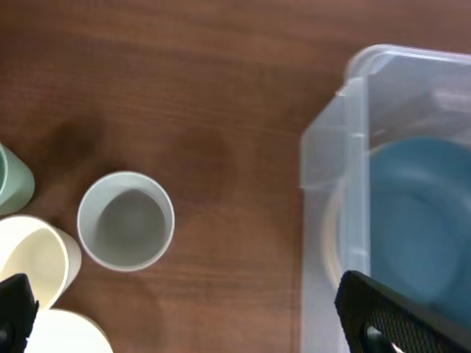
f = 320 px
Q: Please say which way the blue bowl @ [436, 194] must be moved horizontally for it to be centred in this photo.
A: left
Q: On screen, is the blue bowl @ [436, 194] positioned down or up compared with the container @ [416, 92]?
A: down
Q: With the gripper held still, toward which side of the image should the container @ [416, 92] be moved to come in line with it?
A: left
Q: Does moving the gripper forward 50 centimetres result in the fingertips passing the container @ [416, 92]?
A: yep
